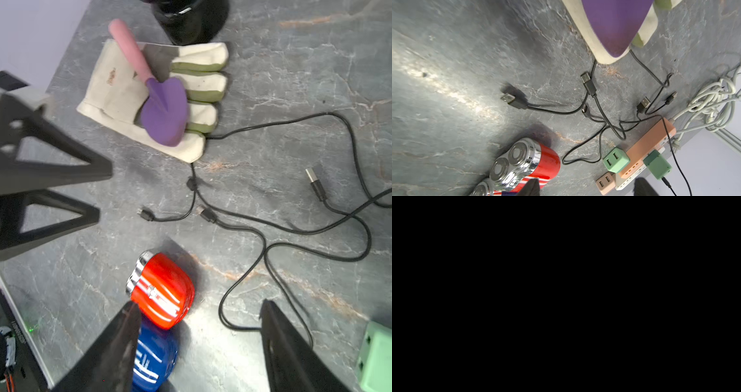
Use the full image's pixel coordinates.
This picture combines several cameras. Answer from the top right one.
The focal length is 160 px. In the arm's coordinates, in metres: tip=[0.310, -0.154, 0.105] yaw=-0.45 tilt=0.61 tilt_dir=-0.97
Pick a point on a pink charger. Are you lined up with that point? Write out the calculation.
Pink charger: pixel (605, 182)
Where the gripper would land, going straight down: (534, 96)
Gap right in the picture ~ 0.098 m
Gap up in the picture ~ -0.289 m
Picture right, in the arm's axes = (cos(yaw), sin(yaw)) = (cos(-0.45), sin(-0.45)) = (0.900, -0.435)
Picture up, in the arm's axes = (-sin(yaw), cos(yaw)) = (0.435, 0.900)
Move = gap right * picture right + gap up * picture up = 0.098 * (0.900, -0.435) + (-0.289) * (0.435, 0.900) = (-0.038, -0.303) m
Target = tip + move = (0.310, -0.154) + (-0.038, -0.303) = (0.272, -0.457) m
Distance to move = sqrt((-0.038)**2 + (-0.303)**2) = 0.305 m
Lined up (within 0.02 m)? 0.305 >= 0.02, so no
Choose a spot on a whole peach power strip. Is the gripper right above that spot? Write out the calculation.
Whole peach power strip: pixel (646, 146)
Where the gripper would land, going straight down: (534, 96)
Gap right in the picture ~ 0.197 m
Gap up in the picture ~ -0.216 m
Picture right, in the arm's axes = (cos(yaw), sin(yaw)) = (cos(-0.45), sin(-0.45)) = (0.900, -0.435)
Picture up, in the arm's axes = (-sin(yaw), cos(yaw)) = (0.435, 0.900)
Move = gap right * picture right + gap up * picture up = 0.197 * (0.900, -0.435) + (-0.216) * (0.435, 0.900) = (0.083, -0.280) m
Target = tip + move = (0.310, -0.154) + (0.083, -0.280) = (0.393, -0.434) m
Distance to move = sqrt(0.083**2 + (-0.280)**2) = 0.292 m
Lined up (within 0.02 m)? 0.292 >= 0.02, so no
